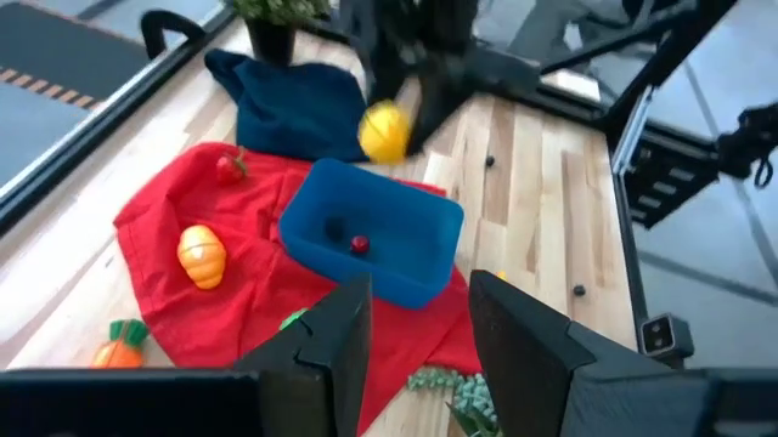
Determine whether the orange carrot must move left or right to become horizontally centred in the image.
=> Right
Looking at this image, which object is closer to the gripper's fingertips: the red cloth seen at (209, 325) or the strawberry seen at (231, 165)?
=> The red cloth
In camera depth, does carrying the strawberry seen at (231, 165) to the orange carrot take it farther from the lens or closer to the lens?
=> Closer
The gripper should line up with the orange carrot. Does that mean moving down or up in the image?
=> Down
